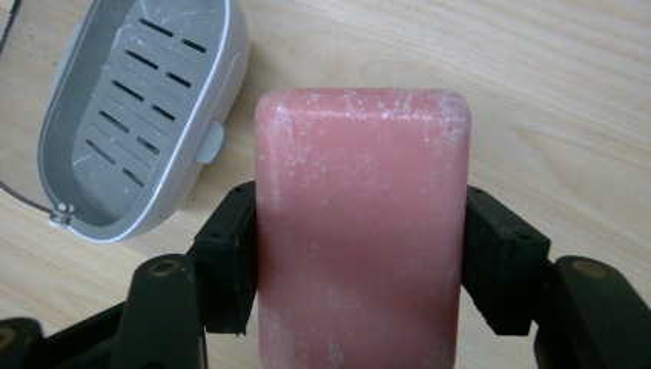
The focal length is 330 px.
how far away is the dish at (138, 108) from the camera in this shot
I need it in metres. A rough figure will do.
That's 0.16 m.
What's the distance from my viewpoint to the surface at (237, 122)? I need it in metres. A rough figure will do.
Estimated at 0.19 m.
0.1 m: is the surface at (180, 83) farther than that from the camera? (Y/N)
Y
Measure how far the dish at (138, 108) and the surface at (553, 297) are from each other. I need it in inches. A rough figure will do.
About 7 in apart.
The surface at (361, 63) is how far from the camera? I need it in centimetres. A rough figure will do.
The camera is 18 cm from the surface at (361, 63).
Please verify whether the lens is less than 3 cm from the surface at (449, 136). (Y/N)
N
